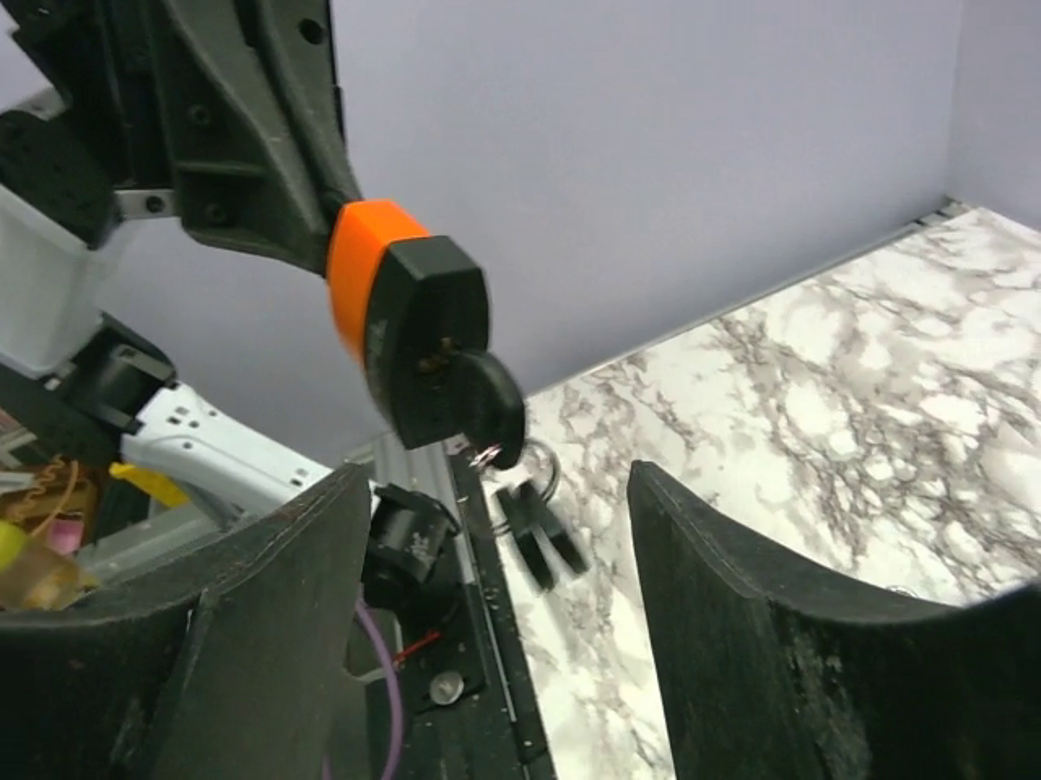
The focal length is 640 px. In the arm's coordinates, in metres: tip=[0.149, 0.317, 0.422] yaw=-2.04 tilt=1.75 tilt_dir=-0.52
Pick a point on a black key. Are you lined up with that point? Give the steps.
Black key: at (485, 398)
Where the gripper would land, going straight down: (498, 477)
Error right in the image ≈ 0.008 m (as if seen from straight overhead; perspective puts the point's pixel left of the landing spot)
Error up in the image ≈ -0.008 m (as if seen from straight overhead; perspective puts the point's pixel above the landing spot)
Image right, in the arm's axes = (cos(yaw), sin(yaw)) = (cos(-2.04), sin(-2.04)) = (-0.452, -0.892)
Image up, in the arm's axes = (-sin(yaw), cos(yaw)) = (0.892, -0.452)
Move = error right · image right + error up · image up = 0.008 · (-0.452, -0.892) + (-0.008) · (0.892, -0.452) = (-0.011, -0.004) m
Goal = tip + move = (0.149, 0.317) + (-0.011, -0.004) = (0.138, 0.313) m
Distance to move = √((-0.011)² + (-0.004)²) = 0.012 m
Lined up (within 0.02 m)? 0.012 < 0.02, so yes
